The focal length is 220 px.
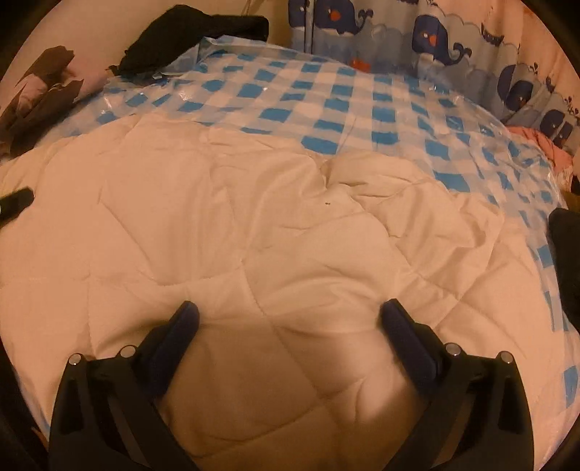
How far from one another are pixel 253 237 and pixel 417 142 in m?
0.414

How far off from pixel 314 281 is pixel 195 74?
747mm

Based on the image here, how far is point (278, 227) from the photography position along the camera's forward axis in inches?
5.55

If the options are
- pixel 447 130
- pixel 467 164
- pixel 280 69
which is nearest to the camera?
pixel 467 164

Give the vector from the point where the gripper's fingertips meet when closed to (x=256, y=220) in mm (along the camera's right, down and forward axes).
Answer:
(-23, -51, 13)

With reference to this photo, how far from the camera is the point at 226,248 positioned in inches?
5.25

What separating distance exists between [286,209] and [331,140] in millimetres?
275

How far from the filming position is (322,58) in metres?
0.595

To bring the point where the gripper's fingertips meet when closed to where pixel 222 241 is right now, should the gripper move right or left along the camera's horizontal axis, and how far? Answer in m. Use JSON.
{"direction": "left", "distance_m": 0.044}

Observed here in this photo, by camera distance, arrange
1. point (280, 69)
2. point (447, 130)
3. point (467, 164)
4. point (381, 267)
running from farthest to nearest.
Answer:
point (280, 69) > point (447, 130) > point (467, 164) > point (381, 267)

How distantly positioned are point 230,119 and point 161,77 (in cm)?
56.7

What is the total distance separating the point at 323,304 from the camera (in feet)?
0.380

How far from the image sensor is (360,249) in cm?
13.3

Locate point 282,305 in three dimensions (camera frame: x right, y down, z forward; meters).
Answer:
(-0.005, 0.034, 0.118)

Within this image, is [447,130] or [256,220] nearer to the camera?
[256,220]

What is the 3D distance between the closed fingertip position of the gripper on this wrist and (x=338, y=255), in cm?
4.0

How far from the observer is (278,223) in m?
0.142

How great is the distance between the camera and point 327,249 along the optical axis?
0.133 metres

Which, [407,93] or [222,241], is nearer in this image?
[222,241]

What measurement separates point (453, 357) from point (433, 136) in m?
0.527

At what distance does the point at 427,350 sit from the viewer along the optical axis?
66mm

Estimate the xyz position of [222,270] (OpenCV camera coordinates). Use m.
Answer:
(-0.041, 0.016, 0.128)

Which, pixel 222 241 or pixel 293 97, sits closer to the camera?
pixel 222 241

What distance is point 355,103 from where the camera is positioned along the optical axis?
46.4cm

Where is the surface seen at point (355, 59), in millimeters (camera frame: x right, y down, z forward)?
(275, -782, 683)

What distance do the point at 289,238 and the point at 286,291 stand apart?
0.033 meters

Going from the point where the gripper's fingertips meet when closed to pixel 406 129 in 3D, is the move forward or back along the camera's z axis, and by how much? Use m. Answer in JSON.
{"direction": "forward", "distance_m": 0.273}
